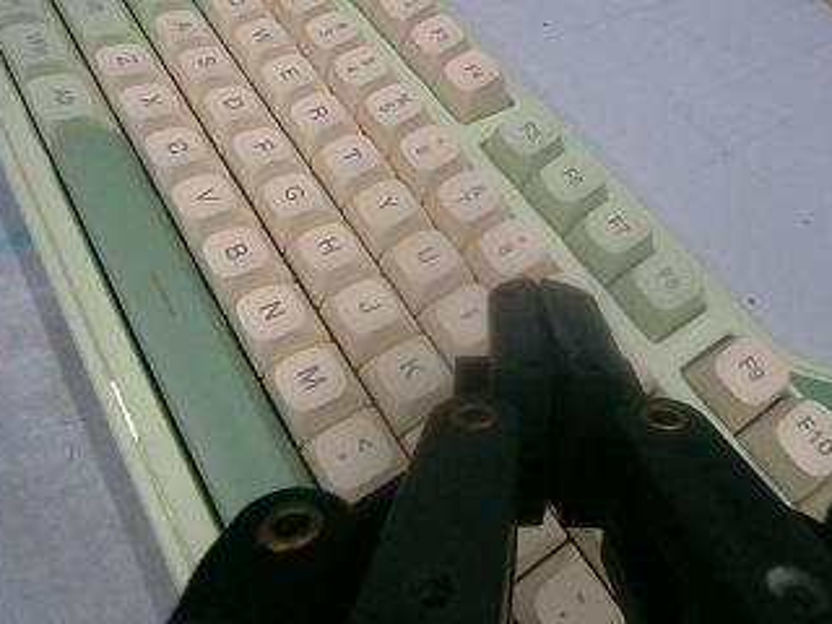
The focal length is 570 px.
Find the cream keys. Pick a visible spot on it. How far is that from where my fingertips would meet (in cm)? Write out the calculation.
Where the fingertips would meet: pixel (534, 344), depth ≈ 11.2 cm
Cream keys: pixel (334, 261), depth ≈ 13.5 cm
Ahead = object depth - fingertip depth = 13.5 - 11.2 = 2.3 cm
Right of the fingertips ≈ -4.6 cm
Down from the fingertips ≈ -1.9 cm
Straight-line distance = sqrt(ahead^2 + right^2 + down^2) = sqrt(2.3^2 + (-4.6)^2 + (-1.9)^2) = 5.5 cm
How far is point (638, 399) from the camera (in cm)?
7.7
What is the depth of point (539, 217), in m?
0.154
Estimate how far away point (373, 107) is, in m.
0.159
